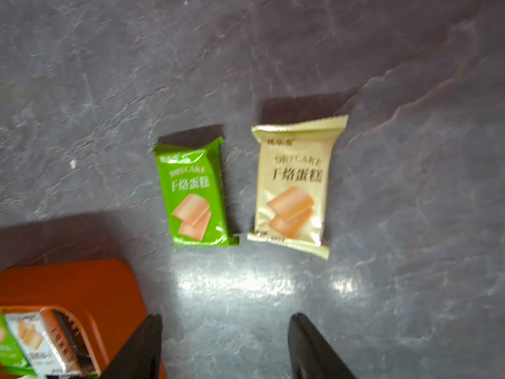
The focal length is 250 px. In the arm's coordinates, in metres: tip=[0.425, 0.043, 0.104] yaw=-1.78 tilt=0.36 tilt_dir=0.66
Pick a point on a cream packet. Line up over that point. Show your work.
Cream packet: at (296, 146)
Where the gripper would land: (255, 241)
Error right in the picture: about 0.022 m
Error up in the picture: about 0.061 m
Picture right, in the arm's axes = (cos(yaw), sin(yaw)) = (cos(-1.78), sin(-1.78)) = (-0.208, -0.978)
Picture up, in the arm's axes = (-sin(yaw), cos(yaw)) = (0.978, -0.208)
Move = error right * picture right + error up * picture up = 0.022 * (-0.208, -0.978) + 0.061 * (0.978, -0.208) = (0.055, -0.034) m
Goal = tip + move = (0.425, 0.043) + (0.055, -0.034) = (0.480, 0.009) m
Length of the move = sqrt(0.055^2 + (-0.034)^2) = 0.065 m
Already lined up (within 0.02 m)? 0.065 >= 0.02, so no
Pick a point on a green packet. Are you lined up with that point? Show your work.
Green packet: at (188, 169)
Where the gripper would land: (255, 241)
Error right in the picture: about -0.048 m
Error up in the picture: about 0.044 m
Picture right, in the arm's axes = (cos(yaw), sin(yaw)) = (cos(-1.78), sin(-1.78)) = (-0.208, -0.978)
Picture up, in the arm's axes = (-sin(yaw), cos(yaw)) = (0.978, -0.208)
Move = error right * picture right + error up * picture up = -0.048 * (-0.208, -0.978) + 0.044 * (0.978, -0.208) = (0.053, 0.038) m
Goal = tip + move = (0.425, 0.043) + (0.053, 0.038) = (0.478, 0.081) m
Length of the move = sqrt(0.053^2 + 0.038^2) = 0.065 m
Lined up (within 0.02 m)? 0.065 >= 0.02, so no
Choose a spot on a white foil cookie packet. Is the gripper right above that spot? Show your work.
White foil cookie packet: at (36, 331)
Where the gripper would land: (255, 241)
Error right in the picture: about -0.195 m
Error up in the picture: about -0.102 m
Picture right, in the arm's axes = (cos(yaw), sin(yaw)) = (cos(-1.78), sin(-1.78)) = (-0.208, -0.978)
Picture up, in the arm's axes = (-sin(yaw), cos(yaw)) = (0.978, -0.208)
Move = error right * picture right + error up * picture up = -0.195 * (-0.208, -0.978) + (-0.102) * (0.978, -0.208) = (-0.059, 0.212) m
Goal = tip + move = (0.425, 0.043) + (-0.059, 0.212) = (0.366, 0.255) m
Length of the move = sqrt((-0.059)^2 + 0.212^2) = 0.220 m
Lined up (within 0.02 m)? 0.220 >= 0.02, so no
